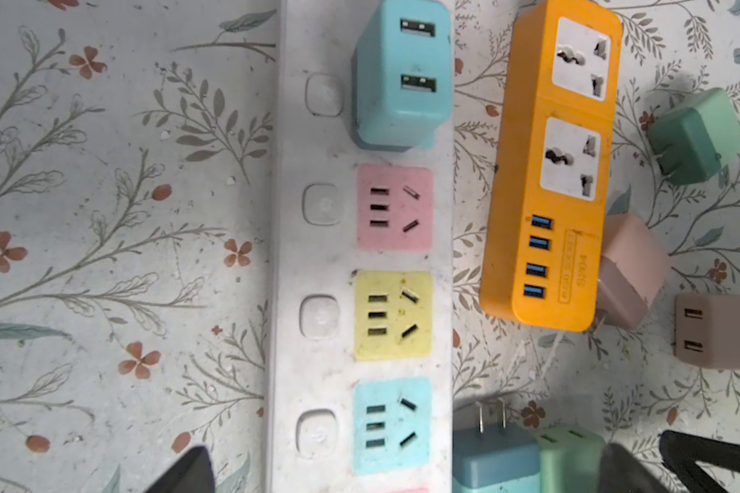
Were the green plug and the white power strip swapped, would the camera then see the white power strip to the right or left of the green plug?
(A) right (B) left
(A)

Suppose a coordinate system puts the green plug at a higher x than the white power strip. Toward which image side, right or left, does x increase?
(A) right (B) left
(A)

For the green plug and the white power strip to be equally far from the camera by moving only the white power strip, should the white power strip go away from the camera or toward the camera?
(A) away from the camera (B) toward the camera
(A)

